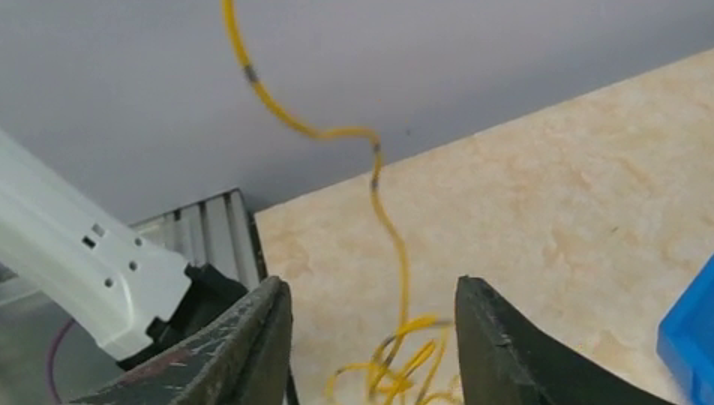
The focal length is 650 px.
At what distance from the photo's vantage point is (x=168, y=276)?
430 mm

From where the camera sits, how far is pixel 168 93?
0.682m

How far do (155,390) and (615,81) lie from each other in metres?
0.834

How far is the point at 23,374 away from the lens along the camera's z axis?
2.032ft

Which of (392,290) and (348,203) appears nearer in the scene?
(392,290)

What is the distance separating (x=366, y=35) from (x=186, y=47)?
0.613 ft

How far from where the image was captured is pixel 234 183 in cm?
76.5

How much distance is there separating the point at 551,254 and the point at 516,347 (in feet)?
1.664

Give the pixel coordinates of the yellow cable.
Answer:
(233, 15)

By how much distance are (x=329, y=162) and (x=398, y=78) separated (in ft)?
0.426

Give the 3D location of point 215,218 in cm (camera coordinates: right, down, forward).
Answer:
(-15.7, 1.8, 73.6)

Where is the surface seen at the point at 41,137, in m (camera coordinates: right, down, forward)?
(-0.320, -0.066, 0.675)

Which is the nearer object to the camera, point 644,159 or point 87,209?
point 87,209

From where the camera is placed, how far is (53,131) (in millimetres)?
676

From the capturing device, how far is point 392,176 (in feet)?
2.374

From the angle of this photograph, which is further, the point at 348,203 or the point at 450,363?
the point at 348,203

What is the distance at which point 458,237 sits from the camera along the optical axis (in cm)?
62.5

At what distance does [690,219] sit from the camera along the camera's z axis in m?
0.571
